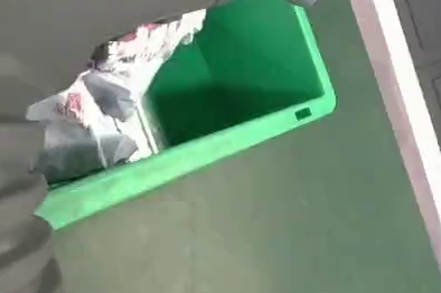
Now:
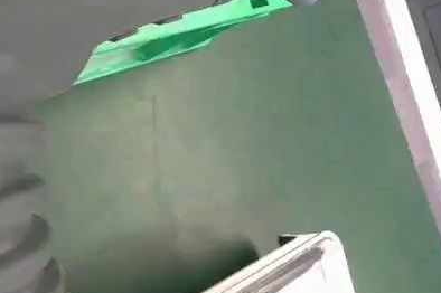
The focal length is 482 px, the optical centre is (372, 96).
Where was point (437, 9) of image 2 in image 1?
out of view
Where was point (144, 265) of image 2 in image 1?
out of view
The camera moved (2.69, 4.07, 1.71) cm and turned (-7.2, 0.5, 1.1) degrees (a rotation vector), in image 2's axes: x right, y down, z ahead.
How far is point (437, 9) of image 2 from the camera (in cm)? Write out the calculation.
Same point in image 1: out of view, so can't triangulate
Estimated depth ≈ 291.6 cm
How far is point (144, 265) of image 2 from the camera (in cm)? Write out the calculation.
Same point in image 1: out of view, so can't triangulate
Estimated depth ≈ 35.7 cm
